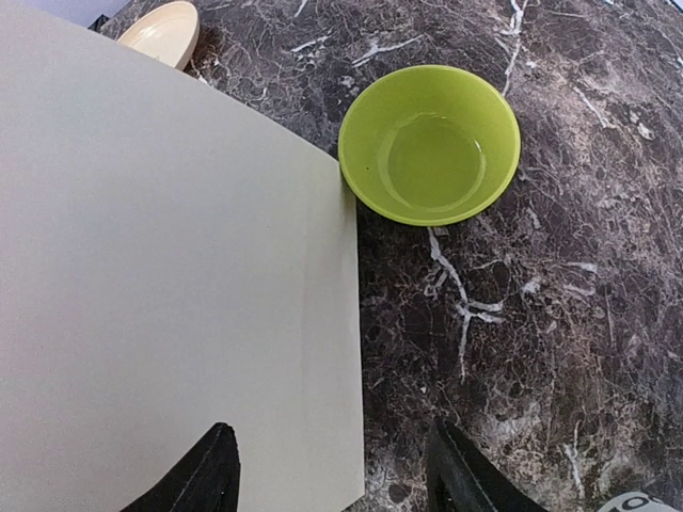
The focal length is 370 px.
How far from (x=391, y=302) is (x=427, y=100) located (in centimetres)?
14.4

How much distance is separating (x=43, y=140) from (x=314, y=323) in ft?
0.542

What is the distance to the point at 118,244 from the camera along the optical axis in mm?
119

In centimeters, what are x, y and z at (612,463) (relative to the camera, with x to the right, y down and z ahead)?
(19.3, 14.3, 17.2)

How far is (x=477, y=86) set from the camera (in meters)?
0.207

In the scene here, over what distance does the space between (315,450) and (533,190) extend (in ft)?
0.734

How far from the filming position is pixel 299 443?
18.5 cm

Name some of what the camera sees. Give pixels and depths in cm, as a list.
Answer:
- green bowl (430, 145): 24.7 cm

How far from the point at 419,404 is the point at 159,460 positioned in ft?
0.556

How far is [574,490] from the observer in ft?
0.582

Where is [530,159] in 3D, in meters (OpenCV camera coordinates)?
(0.145, -0.071, 0.233)

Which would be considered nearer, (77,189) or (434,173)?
(77,189)

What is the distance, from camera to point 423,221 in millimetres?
201

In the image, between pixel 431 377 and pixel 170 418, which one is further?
pixel 431 377

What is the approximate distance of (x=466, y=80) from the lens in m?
0.209

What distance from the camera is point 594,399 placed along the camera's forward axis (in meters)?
0.188

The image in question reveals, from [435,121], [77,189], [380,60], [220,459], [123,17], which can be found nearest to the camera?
[220,459]

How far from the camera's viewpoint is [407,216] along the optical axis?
216mm
